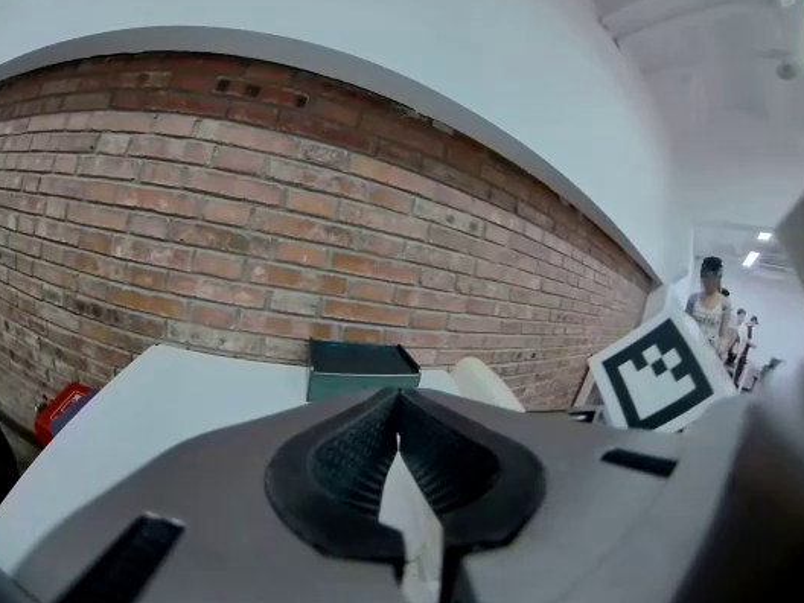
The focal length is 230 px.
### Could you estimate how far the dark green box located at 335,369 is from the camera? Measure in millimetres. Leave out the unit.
441

